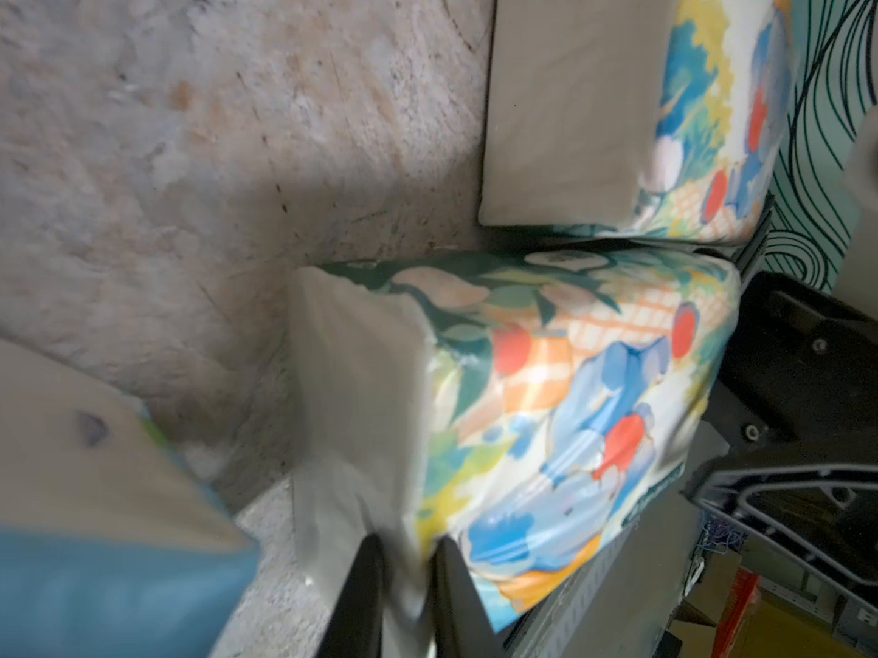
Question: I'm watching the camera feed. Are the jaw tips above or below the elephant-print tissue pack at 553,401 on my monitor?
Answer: below

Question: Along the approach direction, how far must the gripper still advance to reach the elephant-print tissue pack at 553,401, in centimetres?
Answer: 1.0

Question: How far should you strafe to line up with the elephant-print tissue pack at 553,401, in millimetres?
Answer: right: 33

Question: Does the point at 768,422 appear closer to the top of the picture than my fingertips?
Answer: yes

